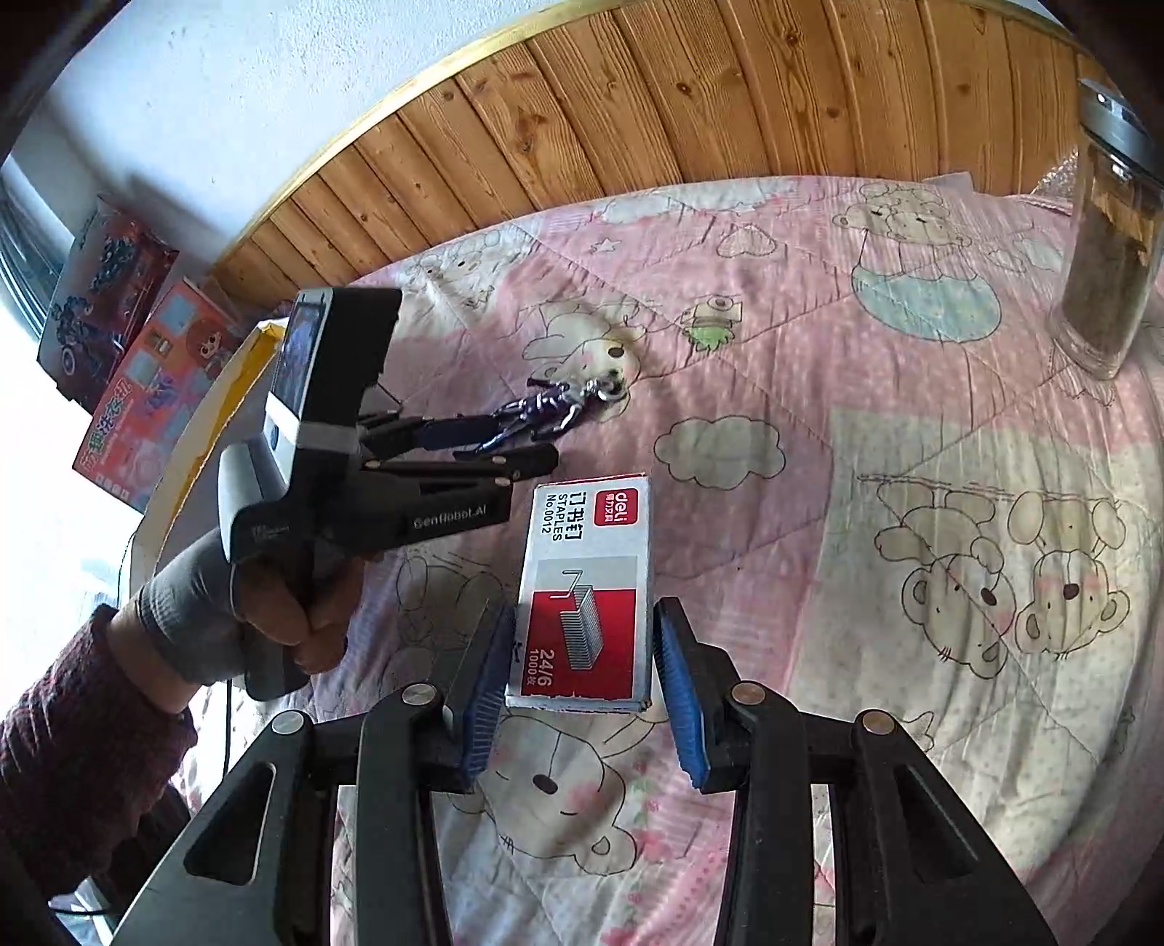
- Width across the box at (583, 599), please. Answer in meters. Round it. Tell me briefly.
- Measured across, the box at (583, 599) comes to 0.04m.
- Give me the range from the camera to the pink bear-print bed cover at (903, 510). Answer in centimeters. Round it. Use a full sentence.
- The distance between the lens and the pink bear-print bed cover at (903, 510) is 16cm.
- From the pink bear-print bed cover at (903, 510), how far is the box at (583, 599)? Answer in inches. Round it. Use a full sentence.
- The distance separating the pink bear-print bed cover at (903, 510) and the box at (583, 599) is roughly 6in.
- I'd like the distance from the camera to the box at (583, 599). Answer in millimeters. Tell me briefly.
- The camera is separated from the box at (583, 599) by 118mm.
